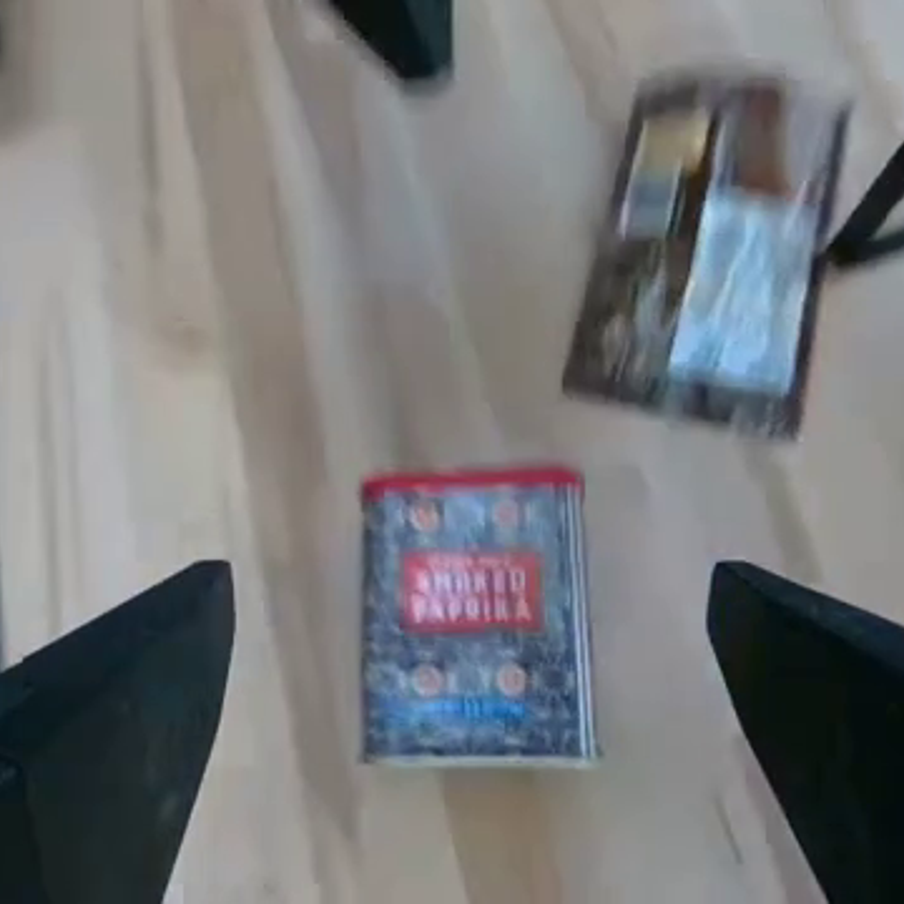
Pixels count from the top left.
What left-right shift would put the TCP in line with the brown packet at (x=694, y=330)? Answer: right: 91 mm
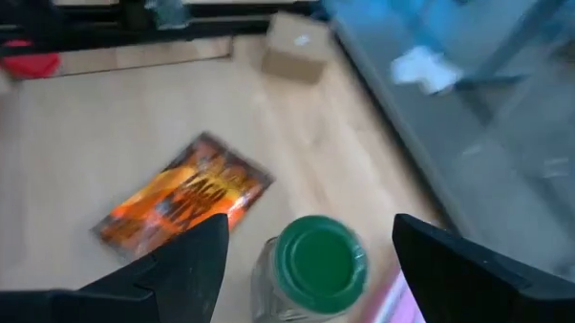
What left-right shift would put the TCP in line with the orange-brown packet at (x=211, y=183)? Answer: left: 70 mm
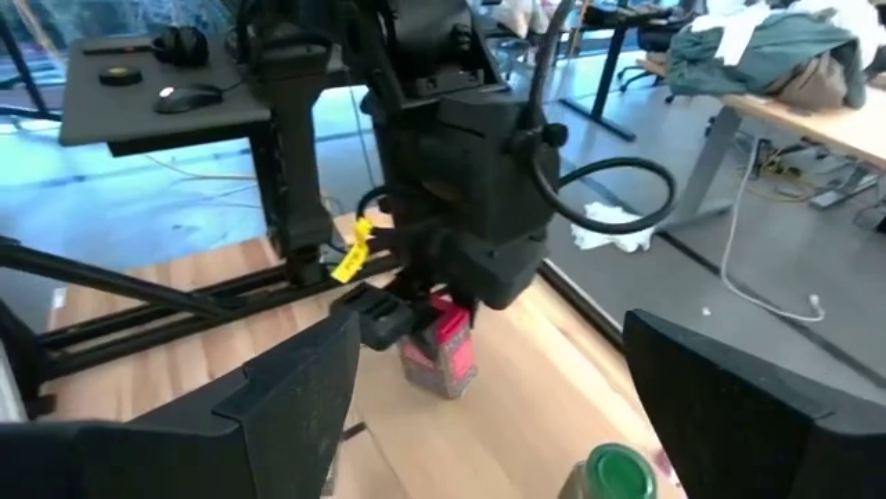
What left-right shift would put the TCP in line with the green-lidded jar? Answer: right: 93 mm
